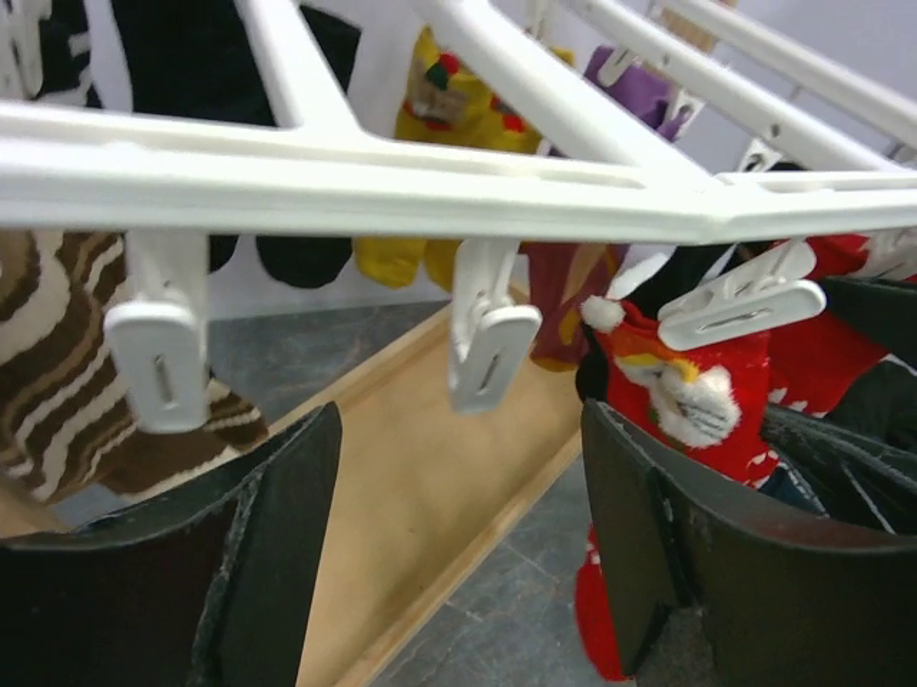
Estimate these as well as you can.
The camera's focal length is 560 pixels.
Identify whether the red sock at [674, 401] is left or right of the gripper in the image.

Right.

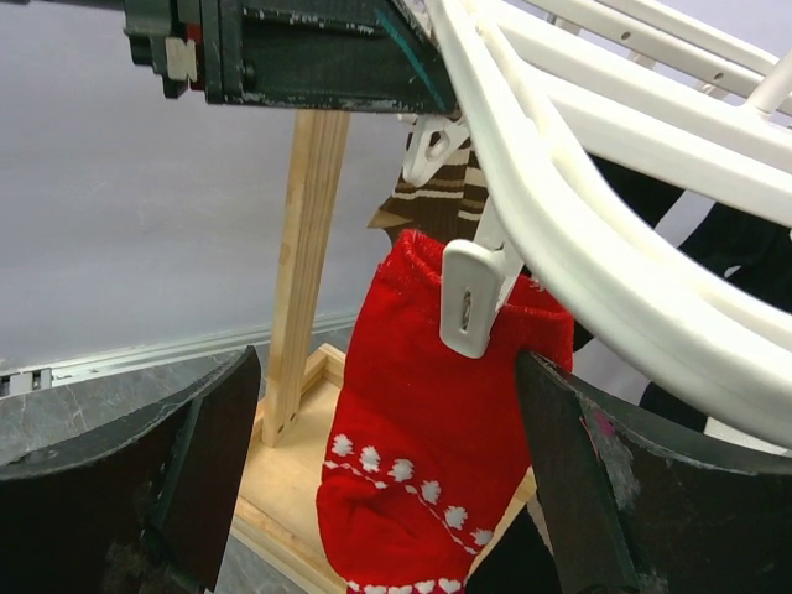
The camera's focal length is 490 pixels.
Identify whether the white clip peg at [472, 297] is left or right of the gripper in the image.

Right.

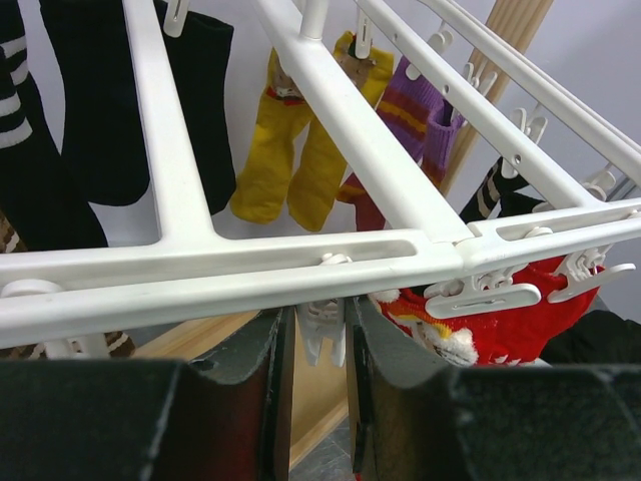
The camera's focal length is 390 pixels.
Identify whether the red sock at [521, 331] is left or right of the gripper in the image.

Right.

